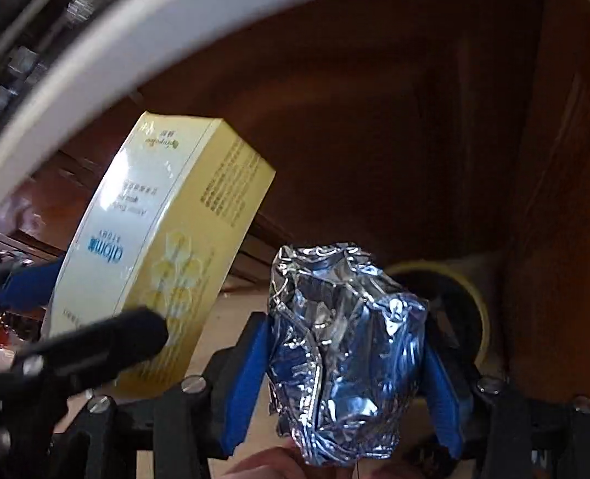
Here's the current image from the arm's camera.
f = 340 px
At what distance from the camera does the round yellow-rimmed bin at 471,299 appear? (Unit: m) 0.499m
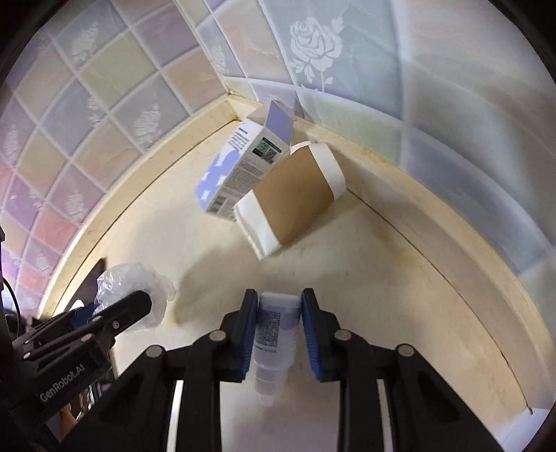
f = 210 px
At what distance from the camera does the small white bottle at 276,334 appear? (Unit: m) 0.106m
